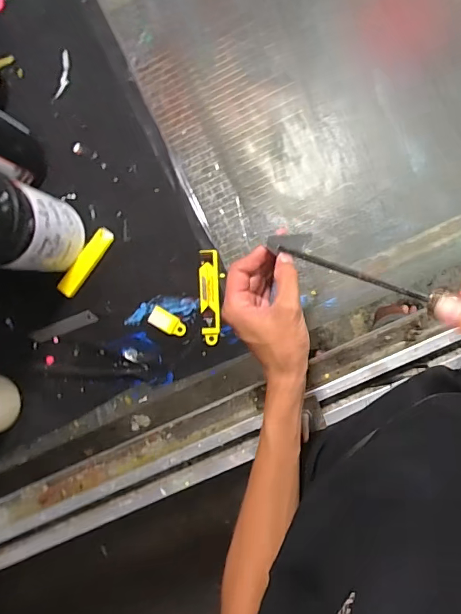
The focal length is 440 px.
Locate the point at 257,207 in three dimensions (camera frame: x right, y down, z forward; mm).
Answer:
(39, -136, 604)

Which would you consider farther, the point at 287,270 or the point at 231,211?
the point at 231,211

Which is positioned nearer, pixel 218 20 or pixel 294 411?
pixel 294 411

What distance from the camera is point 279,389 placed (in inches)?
16.09

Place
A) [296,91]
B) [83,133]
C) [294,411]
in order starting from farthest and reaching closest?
[83,133], [296,91], [294,411]

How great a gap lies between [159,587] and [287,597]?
171.3cm

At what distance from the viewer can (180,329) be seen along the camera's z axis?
0.62 meters

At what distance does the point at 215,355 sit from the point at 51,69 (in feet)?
1.61

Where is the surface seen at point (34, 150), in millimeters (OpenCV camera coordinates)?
(-286, -230, 683)

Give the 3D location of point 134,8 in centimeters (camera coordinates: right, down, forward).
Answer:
(-13.4, -42.4, 65.2)

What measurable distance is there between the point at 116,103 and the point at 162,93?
69 millimetres

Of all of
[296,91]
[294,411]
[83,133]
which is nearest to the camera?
[294,411]

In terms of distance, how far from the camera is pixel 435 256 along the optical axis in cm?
56.4

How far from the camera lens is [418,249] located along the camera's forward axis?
56.9 centimetres

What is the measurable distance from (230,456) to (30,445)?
0.29 m

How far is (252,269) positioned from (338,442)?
203mm

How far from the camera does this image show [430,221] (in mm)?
567

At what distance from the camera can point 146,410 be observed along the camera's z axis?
1.43m

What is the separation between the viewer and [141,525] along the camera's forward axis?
1.65 metres

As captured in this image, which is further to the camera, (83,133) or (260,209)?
(83,133)

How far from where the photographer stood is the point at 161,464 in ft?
1.96

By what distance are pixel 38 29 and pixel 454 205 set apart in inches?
25.97

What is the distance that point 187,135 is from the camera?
0.63 meters
